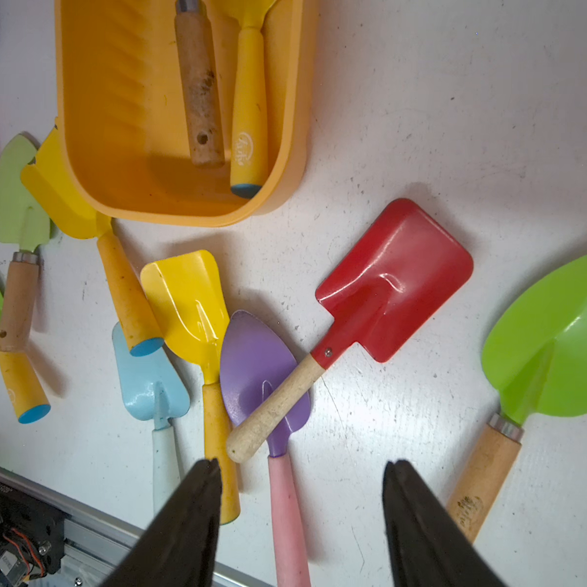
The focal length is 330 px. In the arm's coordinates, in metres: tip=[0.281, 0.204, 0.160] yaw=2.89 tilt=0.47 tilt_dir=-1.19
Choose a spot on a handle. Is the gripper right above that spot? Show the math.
Handle: pixel (247, 437)
Where the gripper would land: (371, 349)
Gap right in the image ≈ -0.082 m
Gap up in the image ≈ -0.058 m
Image right, in the arm's axes = (cos(yaw), sin(yaw)) = (cos(2.89), sin(2.89)) = (-0.969, 0.249)
Image up, in the arm's axes = (-sin(yaw), cos(yaw)) = (-0.249, -0.969)
Move = gap right × image right + gap up × image up = -0.082 × (-0.969, 0.249) + (-0.058) × (-0.249, -0.969) = (0.094, 0.036) m
New position = tip + move = (0.281, 0.204) + (0.094, 0.036) = (0.375, 0.240) m
Distance to move = √(0.094² + 0.036²) = 0.101 m
Lined up (within 0.02 m)? 0.101 ≥ 0.02, so no
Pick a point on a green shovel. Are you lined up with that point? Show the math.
Green shovel: pixel (564, 341)
Where the gripper would land: (371, 349)
Gap right in the image ≈ 0.116 m
Gap up in the image ≈ 0.014 m
Image right, in the arm's axes = (cos(yaw), sin(yaw)) = (cos(2.89), sin(2.89)) = (-0.969, 0.249)
Image up, in the arm's axes = (-sin(yaw), cos(yaw)) = (-0.249, -0.969)
Move = gap right × image right + gap up × image up = 0.116 × (-0.969, 0.249) + 0.014 × (-0.249, -0.969) = (-0.116, 0.015) m
New position = tip + move = (0.281, 0.204) + (-0.116, 0.015) = (0.165, 0.219) m
Distance to move = √((-0.116)² + 0.015²) = 0.117 m
Lined up (within 0.02 m)? 0.117 ≥ 0.02, so no
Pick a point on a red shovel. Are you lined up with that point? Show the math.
Red shovel: pixel (407, 265)
Where the gripper would land: (371, 349)
Gap right in the image ≈ 0.023 m
Gap up in the image ≈ 0.055 m
Image right, in the arm's axes = (cos(yaw), sin(yaw)) = (cos(2.89), sin(2.89)) = (-0.969, 0.249)
Image up, in the arm's axes = (-sin(yaw), cos(yaw)) = (-0.249, -0.969)
Move = gap right × image right + gap up × image up = 0.023 × (-0.969, 0.249) + 0.055 × (-0.249, -0.969) = (-0.036, -0.048) m
New position = tip + move = (0.281, 0.204) + (-0.036, -0.048) = (0.245, 0.156) m
Distance to move = √((-0.036)² + (-0.048)²) = 0.060 m
Lined up (within 0.02 m)? 0.060 ≥ 0.02, so no
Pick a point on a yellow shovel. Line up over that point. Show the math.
Yellow shovel: pixel (45, 178)
Where the gripper would land: (371, 349)
Gap right in the image ≈ -0.293 m
Gap up in the image ≈ 0.127 m
Image right, in the arm's axes = (cos(yaw), sin(yaw)) = (cos(2.89), sin(2.89)) = (-0.969, 0.249)
Image up, in the arm's axes = (-sin(yaw), cos(yaw)) = (-0.249, -0.969)
Move = gap right × image right + gap up × image up = -0.293 × (-0.969, 0.249) + 0.127 × (-0.249, -0.969) = (0.252, -0.196) m
New position = tip + move = (0.281, 0.204) + (0.252, -0.196) = (0.533, 0.008) m
Distance to move = √(0.252² + (-0.196)²) = 0.319 m
Already lined up (within 0.02 m)? 0.319 ≥ 0.02, so no
